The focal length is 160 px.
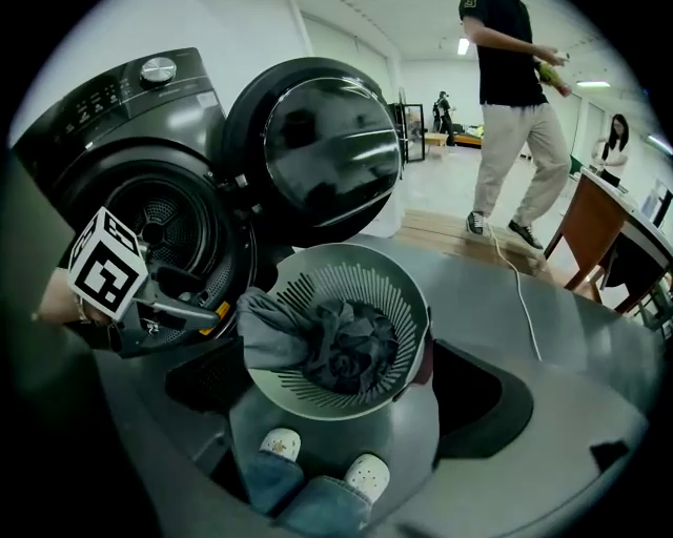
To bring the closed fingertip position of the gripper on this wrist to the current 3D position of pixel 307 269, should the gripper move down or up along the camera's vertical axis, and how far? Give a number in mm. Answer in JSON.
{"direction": "up", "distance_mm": 48}

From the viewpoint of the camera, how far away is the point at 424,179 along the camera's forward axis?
194.1 cm

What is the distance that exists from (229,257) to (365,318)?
40.5cm

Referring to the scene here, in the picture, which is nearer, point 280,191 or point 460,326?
point 280,191

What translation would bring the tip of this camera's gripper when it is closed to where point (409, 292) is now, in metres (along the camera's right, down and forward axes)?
(0.143, -0.007, 0.168)

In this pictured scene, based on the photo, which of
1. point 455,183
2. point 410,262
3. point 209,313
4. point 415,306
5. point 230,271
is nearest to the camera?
point 209,313

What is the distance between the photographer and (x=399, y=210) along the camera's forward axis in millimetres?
935

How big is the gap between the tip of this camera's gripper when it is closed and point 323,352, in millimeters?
304

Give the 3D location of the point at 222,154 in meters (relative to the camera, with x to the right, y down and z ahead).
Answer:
(-0.210, -0.209, 0.220)

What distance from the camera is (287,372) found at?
1.025ft

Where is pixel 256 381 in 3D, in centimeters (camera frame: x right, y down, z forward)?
(-11.9, 17.3, 19.4)

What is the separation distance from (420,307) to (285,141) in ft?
1.206

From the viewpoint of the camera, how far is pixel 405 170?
7.564 feet

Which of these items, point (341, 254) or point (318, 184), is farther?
point (341, 254)

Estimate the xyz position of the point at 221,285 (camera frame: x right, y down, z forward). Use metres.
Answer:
(-0.287, 0.045, 0.349)

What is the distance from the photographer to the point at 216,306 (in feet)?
1.080

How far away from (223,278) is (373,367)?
1.425ft

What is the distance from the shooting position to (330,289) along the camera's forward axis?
48.7cm

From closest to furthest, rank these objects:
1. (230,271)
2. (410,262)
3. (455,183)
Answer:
1. (230,271)
2. (410,262)
3. (455,183)

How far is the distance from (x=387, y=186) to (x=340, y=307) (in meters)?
0.379

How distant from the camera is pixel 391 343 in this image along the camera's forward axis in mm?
396

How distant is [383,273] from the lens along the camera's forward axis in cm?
34.4

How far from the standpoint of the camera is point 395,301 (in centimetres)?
35.4

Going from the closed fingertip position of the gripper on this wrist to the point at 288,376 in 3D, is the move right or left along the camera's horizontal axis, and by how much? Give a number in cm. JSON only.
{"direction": "left", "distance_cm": 9.5}

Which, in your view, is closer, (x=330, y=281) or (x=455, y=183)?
(x=330, y=281)

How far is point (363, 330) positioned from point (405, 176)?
100.05 inches

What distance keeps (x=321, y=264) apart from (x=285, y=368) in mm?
270
